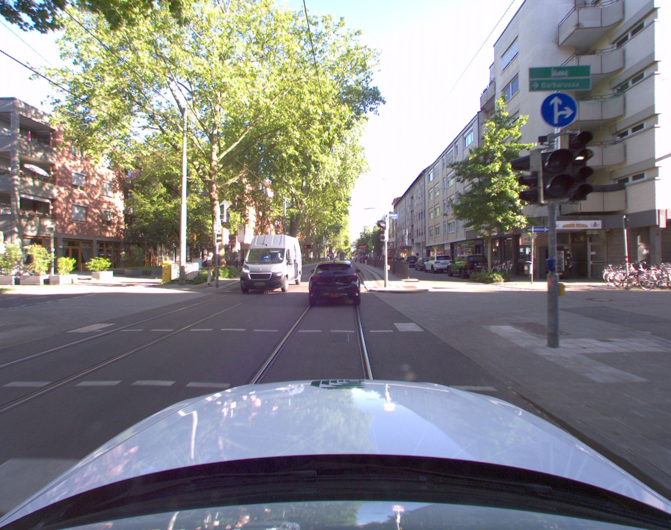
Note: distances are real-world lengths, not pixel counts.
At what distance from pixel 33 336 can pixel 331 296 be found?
6.93 metres

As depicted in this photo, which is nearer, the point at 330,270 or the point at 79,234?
the point at 330,270

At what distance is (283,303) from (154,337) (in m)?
4.96

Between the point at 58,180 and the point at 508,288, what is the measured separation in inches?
1426

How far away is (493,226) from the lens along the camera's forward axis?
20656 mm

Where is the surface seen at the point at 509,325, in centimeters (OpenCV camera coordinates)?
(378, 129, 717)

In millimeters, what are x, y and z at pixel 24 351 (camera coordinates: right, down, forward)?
(-5279, 1448, 5549)

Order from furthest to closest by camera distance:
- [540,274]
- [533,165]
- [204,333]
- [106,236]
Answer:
[106,236] → [540,274] → [204,333] → [533,165]

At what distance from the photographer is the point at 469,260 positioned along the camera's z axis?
2223 centimetres

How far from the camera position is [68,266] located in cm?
1953

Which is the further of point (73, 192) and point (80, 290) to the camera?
point (73, 192)

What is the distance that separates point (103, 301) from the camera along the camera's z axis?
12.1 m

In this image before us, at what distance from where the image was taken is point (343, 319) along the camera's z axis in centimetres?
824

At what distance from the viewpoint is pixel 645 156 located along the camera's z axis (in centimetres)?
1743

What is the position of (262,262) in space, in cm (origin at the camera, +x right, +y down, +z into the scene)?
(-332, -14, 1486)

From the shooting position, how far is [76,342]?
6110mm

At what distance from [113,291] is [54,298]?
2556mm

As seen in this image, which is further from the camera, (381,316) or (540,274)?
(540,274)

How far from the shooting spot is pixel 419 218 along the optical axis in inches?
2295

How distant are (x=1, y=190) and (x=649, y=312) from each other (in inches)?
1498

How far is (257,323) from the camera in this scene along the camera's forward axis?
7.55 meters

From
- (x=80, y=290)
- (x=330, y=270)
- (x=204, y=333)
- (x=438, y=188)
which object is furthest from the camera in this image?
(x=438, y=188)

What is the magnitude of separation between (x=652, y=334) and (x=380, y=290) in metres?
8.95
